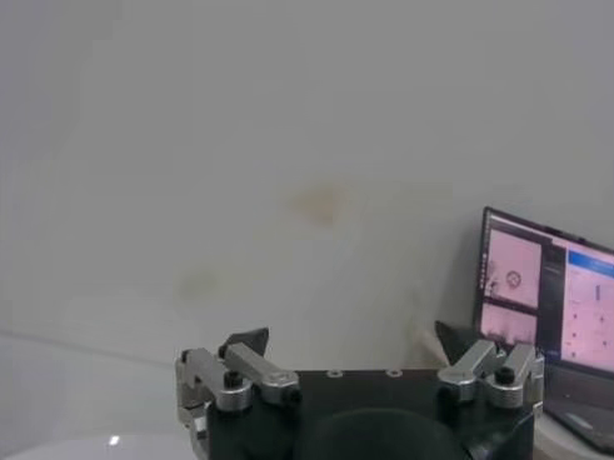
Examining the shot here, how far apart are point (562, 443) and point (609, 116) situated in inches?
25.30

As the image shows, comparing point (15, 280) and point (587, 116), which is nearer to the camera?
point (15, 280)

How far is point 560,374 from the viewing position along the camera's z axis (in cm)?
64.8

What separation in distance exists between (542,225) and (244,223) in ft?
1.74

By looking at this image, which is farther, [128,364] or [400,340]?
[400,340]

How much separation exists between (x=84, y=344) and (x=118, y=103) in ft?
1.21

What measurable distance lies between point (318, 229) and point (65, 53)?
0.46 meters

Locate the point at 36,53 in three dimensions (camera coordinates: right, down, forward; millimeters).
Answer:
(-387, -254, 620)

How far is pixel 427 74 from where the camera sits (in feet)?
2.27

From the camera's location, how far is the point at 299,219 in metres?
0.68

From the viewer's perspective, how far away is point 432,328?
735 millimetres

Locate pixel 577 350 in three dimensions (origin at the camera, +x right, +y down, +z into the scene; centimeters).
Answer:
(46.7, 20.8, 67.3)

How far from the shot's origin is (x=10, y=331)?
24.89 inches

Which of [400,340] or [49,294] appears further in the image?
[400,340]

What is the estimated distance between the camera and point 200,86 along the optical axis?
0.65 meters

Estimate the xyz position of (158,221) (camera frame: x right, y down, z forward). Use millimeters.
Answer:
(-229, -12, 654)

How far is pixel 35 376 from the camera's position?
54.6 centimetres

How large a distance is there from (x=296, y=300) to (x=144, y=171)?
313 millimetres

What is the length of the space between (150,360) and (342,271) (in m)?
0.34

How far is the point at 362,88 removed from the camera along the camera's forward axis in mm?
680

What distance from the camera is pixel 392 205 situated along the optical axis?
2.310ft
